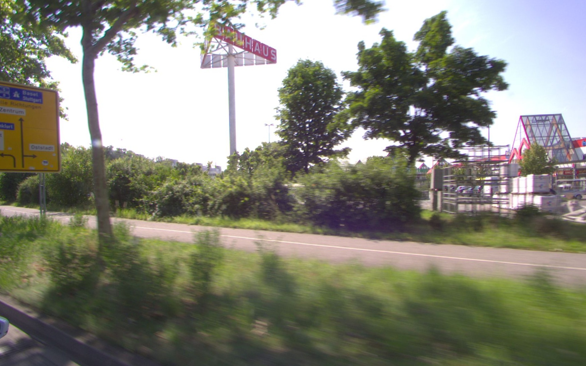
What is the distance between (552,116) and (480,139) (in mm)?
66690

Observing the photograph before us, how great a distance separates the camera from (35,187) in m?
33.8

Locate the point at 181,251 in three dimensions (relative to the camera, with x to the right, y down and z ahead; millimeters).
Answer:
(-2430, 1447, 7216)

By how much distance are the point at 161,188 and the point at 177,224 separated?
3.55 metres

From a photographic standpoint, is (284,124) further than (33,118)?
Yes

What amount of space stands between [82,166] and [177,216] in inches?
583

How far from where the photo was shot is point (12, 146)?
1224 centimetres

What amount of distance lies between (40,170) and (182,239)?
7242mm

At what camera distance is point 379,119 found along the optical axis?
43.6 feet

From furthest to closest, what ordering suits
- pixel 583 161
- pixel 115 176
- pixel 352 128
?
pixel 583 161 > pixel 115 176 > pixel 352 128

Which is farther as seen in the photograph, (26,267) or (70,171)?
(70,171)

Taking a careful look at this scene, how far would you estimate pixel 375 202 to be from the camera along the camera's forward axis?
11.2m

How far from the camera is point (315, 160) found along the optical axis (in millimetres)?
19620

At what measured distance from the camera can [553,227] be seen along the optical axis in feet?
28.6

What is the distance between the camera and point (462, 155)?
51.2 feet

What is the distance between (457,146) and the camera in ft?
52.1

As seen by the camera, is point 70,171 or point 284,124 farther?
point 70,171

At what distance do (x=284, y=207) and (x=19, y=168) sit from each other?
10.0m

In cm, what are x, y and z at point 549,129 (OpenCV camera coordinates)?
(5195, -1043, 6574)

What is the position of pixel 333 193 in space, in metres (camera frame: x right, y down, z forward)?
(1.42, 0.36, 11.42)

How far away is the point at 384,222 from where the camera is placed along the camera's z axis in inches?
424

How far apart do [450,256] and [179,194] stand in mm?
13787

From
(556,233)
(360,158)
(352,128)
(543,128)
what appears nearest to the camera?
(556,233)
